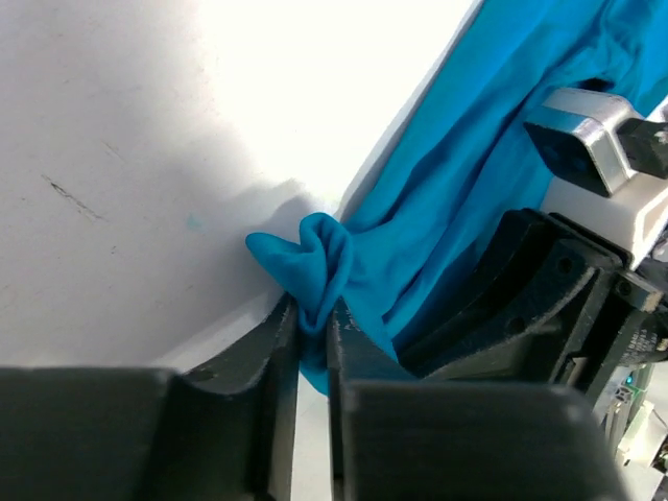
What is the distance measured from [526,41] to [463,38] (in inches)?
1.96

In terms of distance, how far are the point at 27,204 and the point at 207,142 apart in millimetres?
49

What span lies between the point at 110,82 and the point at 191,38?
25 mm

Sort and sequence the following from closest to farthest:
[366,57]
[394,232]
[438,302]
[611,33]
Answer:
1. [366,57]
2. [394,232]
3. [438,302]
4. [611,33]

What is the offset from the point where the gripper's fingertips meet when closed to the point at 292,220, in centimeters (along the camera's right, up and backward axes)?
(-0.9, 3.0, -0.5)

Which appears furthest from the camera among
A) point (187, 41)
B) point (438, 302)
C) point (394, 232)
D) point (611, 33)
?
point (611, 33)

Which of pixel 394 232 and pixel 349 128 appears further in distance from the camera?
pixel 394 232

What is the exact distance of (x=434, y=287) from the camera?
0.213 metres

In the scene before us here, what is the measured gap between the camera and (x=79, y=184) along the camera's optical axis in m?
0.105

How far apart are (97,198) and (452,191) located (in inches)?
6.06

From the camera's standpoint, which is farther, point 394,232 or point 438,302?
point 438,302

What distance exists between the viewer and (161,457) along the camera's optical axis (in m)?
0.033

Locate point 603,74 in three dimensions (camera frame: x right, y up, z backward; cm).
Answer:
(15.9, 10.5, -23.7)

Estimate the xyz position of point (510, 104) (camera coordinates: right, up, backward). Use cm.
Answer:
(8.9, 7.4, -20.3)

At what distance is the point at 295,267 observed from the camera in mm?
137

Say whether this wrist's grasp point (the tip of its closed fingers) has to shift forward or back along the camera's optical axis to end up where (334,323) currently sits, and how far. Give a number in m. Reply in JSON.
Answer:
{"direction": "back", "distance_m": 0.038}

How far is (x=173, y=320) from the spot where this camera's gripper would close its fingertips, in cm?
4.9

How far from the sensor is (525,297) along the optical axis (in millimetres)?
186

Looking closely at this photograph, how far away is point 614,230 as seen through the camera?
179mm

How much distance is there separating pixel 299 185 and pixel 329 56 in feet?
0.148

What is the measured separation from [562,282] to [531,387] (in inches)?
6.40

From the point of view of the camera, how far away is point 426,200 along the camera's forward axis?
0.609 feet

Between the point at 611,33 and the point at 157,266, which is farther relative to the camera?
the point at 611,33

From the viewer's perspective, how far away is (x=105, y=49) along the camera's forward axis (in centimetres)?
9.8

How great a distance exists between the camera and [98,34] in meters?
0.097

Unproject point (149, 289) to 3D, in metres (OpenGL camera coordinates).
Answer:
(-0.057, -0.011, -0.127)

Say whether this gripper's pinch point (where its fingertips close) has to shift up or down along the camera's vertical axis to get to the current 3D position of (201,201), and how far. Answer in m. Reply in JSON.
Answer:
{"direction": "up", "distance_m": 0.034}
